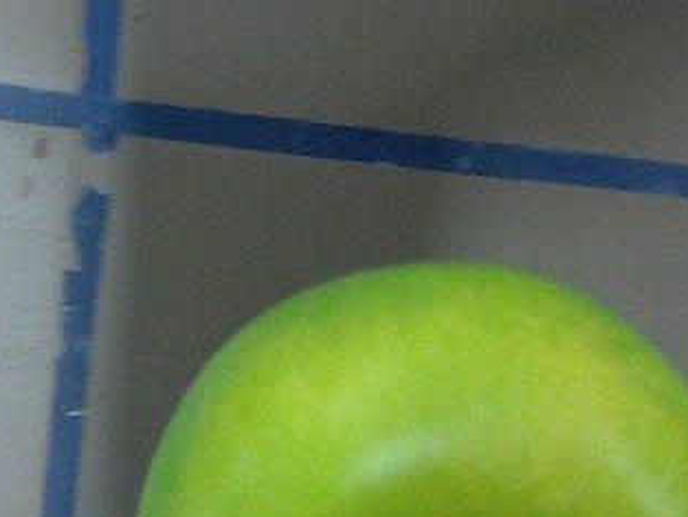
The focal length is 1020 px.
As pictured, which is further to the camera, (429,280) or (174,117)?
(174,117)

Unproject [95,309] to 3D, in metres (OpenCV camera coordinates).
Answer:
(-0.066, 0.013, 0.272)

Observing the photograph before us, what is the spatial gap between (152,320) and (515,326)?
0.138 metres

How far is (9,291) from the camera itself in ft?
0.883

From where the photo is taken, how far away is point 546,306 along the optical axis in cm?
16.7

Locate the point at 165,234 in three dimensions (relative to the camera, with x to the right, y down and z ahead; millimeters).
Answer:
(-47, -6, 268)

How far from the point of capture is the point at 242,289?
27.3 cm

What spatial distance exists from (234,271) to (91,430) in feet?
0.192

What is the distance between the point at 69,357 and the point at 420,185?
0.342 feet

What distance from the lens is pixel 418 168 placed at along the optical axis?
268mm

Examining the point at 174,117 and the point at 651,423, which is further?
the point at 174,117

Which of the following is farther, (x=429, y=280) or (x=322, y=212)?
(x=322, y=212)

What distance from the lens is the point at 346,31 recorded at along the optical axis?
260 millimetres

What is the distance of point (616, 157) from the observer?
27.2 cm

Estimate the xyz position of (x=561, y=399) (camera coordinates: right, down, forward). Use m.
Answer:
(0.032, 0.021, 0.152)

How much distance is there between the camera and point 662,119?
27.2 cm

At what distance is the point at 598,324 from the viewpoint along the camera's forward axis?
0.563 feet

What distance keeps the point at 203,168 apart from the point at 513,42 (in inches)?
3.44

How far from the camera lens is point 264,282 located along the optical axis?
27.3 centimetres

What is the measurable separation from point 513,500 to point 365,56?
144mm

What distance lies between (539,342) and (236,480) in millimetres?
50
